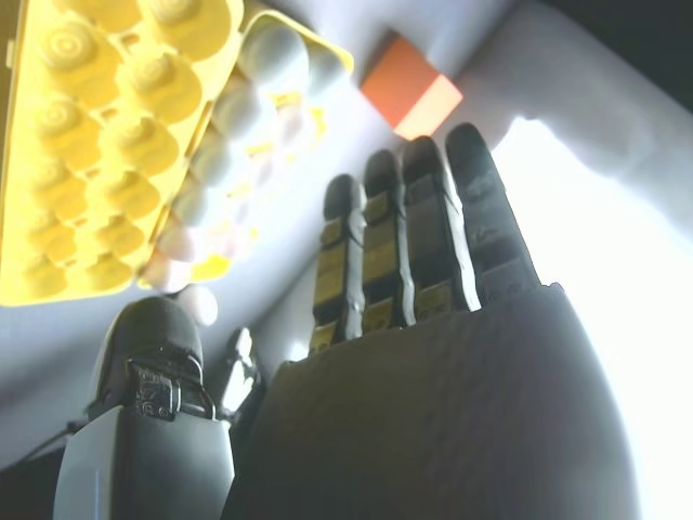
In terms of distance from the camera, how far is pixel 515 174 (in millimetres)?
554

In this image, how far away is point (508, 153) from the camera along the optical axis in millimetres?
551

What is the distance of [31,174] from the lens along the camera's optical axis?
0.519 feet

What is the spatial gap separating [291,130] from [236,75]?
2.20 inches

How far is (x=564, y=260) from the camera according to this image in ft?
1.731

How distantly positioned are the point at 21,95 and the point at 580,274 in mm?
594

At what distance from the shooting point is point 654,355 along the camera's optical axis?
445mm

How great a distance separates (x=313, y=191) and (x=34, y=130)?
32.3cm

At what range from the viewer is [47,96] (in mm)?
136

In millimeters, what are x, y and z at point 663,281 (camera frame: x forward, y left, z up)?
(457, -390, -15)

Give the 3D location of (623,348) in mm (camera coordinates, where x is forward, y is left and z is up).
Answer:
(469, -345, -106)

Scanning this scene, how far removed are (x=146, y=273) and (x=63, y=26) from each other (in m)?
0.179

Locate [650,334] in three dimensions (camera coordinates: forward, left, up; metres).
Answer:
(0.456, -0.372, -0.085)

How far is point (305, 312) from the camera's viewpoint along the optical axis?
0.678 m

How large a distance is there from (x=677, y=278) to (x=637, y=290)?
0.046m

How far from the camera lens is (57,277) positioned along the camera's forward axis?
212 mm

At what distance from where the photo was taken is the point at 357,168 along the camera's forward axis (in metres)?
0.497
